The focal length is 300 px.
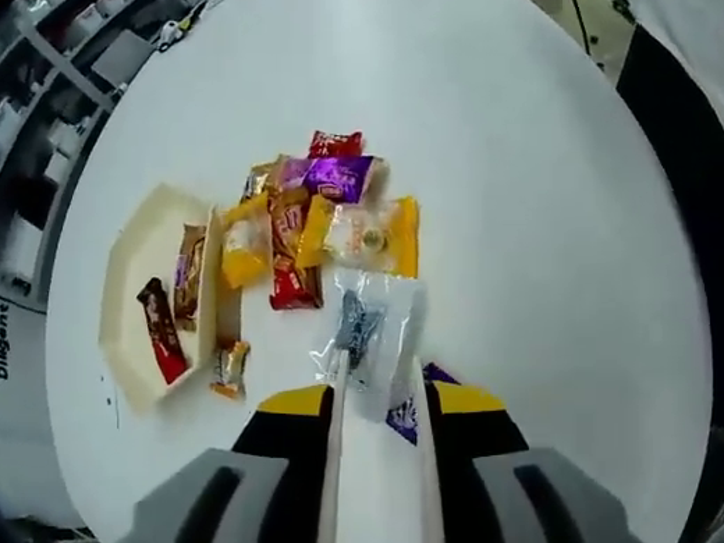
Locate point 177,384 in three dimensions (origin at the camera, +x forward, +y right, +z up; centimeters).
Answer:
(18.9, -14.8, -9.2)

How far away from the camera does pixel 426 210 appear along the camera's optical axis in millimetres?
176

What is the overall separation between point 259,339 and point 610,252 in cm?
23.5

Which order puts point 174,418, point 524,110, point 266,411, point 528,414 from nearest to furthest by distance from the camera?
point 266,411
point 528,414
point 524,110
point 174,418

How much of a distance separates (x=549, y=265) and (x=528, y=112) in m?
0.12

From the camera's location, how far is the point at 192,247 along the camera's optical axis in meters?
0.20

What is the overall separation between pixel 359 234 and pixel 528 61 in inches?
8.82

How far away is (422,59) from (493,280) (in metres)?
0.21

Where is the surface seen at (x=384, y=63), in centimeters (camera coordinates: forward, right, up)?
(22.9, 1.9, 19.8)

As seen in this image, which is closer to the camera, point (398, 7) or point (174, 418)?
point (174, 418)

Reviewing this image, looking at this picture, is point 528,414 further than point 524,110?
No

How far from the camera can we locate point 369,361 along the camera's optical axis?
155mm

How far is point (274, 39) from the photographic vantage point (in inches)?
12.69

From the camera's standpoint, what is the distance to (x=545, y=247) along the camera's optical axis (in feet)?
0.48

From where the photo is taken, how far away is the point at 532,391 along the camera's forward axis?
12.9 cm

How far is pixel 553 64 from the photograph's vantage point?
17.3 centimetres

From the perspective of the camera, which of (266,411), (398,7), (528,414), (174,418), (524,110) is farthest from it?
(398,7)

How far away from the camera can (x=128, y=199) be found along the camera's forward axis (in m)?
0.33

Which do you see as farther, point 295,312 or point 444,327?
point 295,312

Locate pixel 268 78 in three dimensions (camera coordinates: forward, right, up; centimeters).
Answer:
(28.3, -11.6, 22.7)

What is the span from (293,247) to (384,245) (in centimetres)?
5.9

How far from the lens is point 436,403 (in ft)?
0.29

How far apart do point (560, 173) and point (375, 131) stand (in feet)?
0.46
